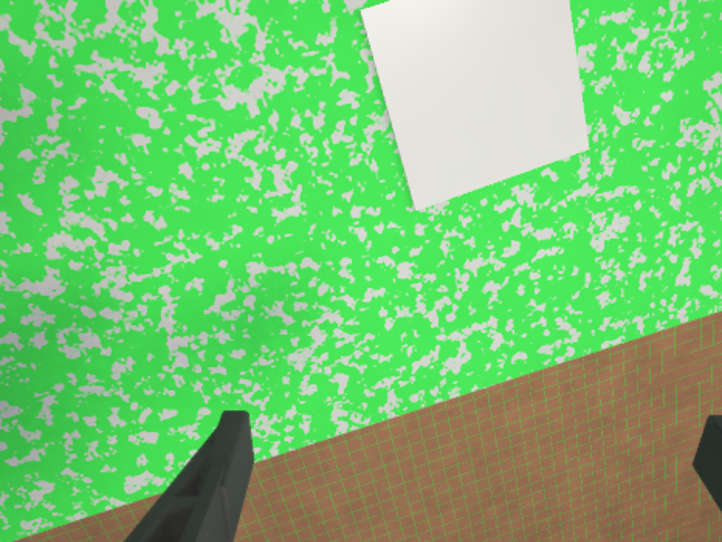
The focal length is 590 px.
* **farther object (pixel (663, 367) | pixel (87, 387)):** pixel (663, 367)
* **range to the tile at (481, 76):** 29.7 cm
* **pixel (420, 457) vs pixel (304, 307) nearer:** pixel (304, 307)
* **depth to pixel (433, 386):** 36.4 cm
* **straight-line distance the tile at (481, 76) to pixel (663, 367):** 116.8 cm
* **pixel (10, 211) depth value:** 28.1 cm
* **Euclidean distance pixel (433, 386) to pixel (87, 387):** 19.5 cm
